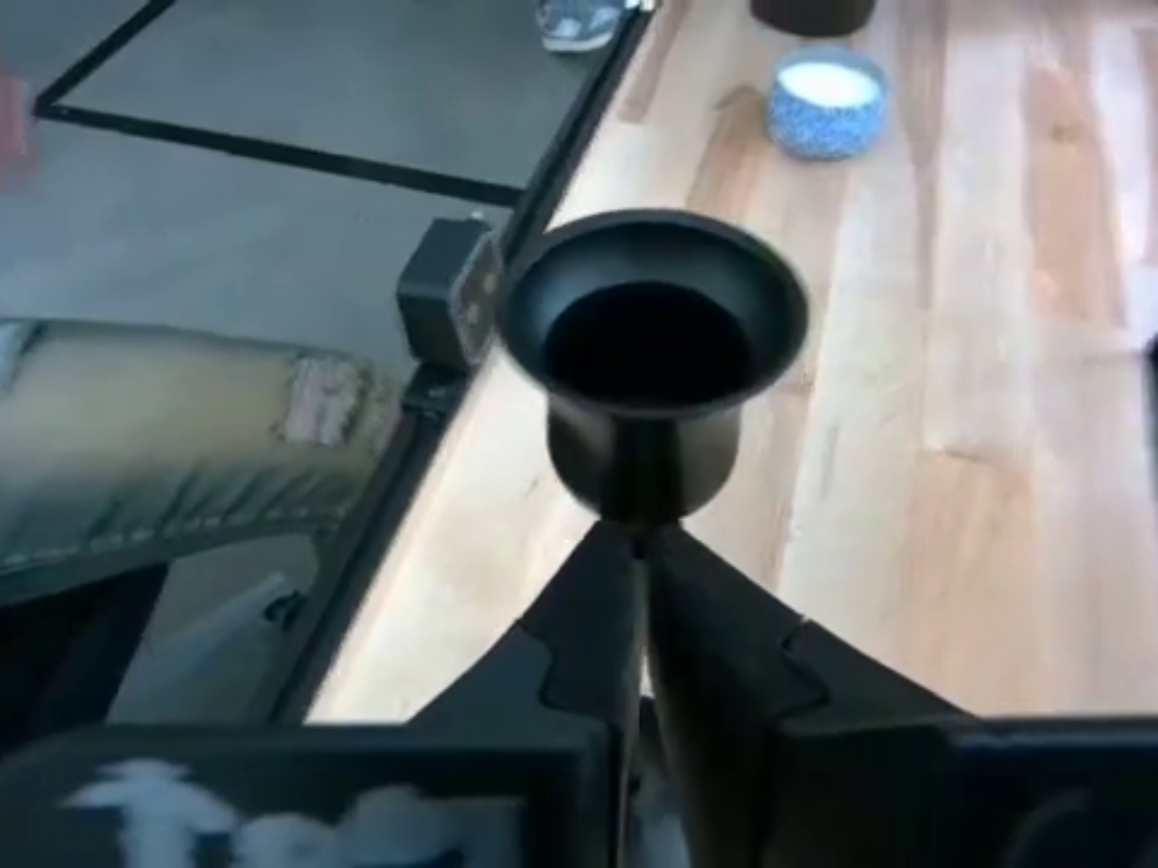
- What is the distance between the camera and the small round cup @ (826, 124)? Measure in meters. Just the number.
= 0.402
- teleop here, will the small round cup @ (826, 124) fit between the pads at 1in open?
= nope
